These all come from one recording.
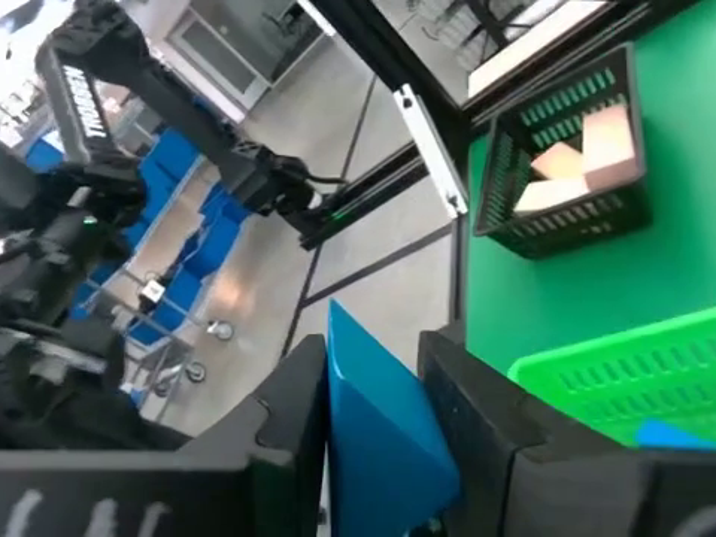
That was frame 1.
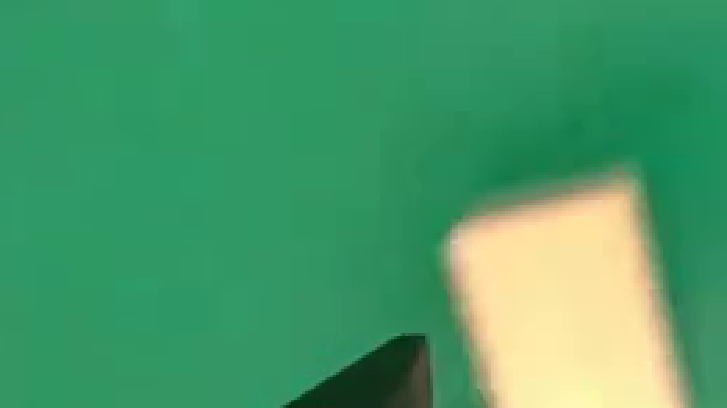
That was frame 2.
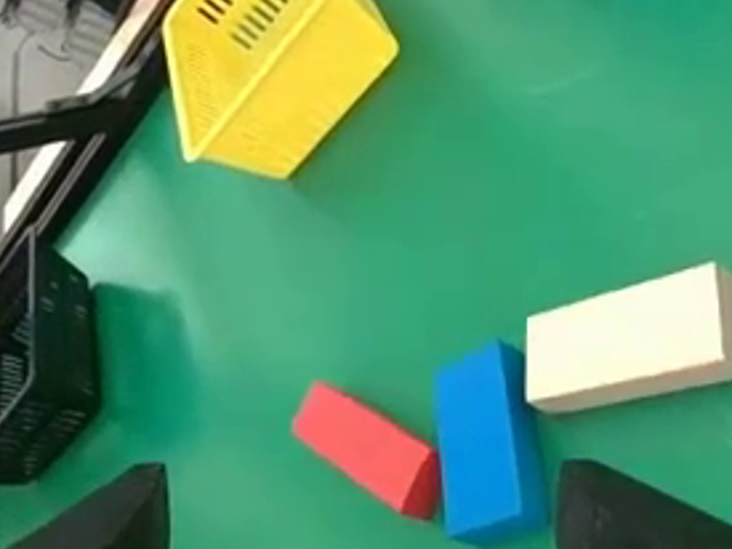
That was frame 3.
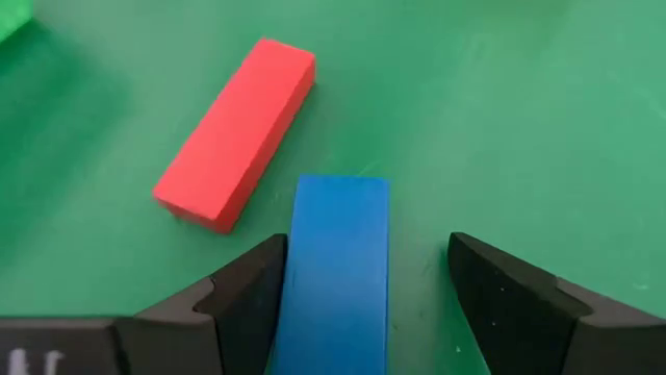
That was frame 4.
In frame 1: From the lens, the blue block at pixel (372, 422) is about 7.7 centimeters away.
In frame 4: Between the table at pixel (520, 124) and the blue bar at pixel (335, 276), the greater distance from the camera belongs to the table.
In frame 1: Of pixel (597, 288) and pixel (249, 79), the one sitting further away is pixel (249, 79).
